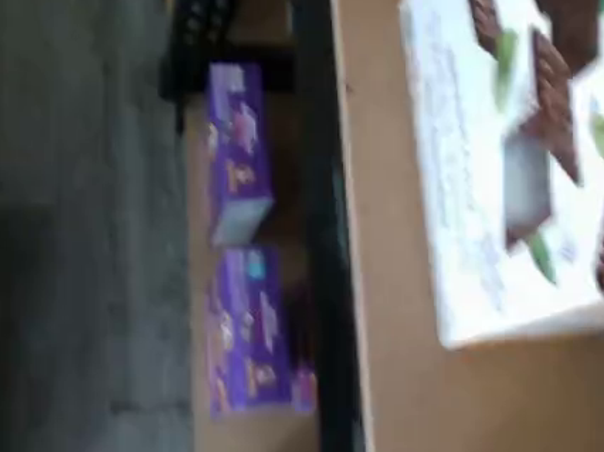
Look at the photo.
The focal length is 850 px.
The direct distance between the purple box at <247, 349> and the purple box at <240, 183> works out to 15 cm.
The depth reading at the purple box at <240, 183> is 78 cm.
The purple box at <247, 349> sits 74 cm from the camera.
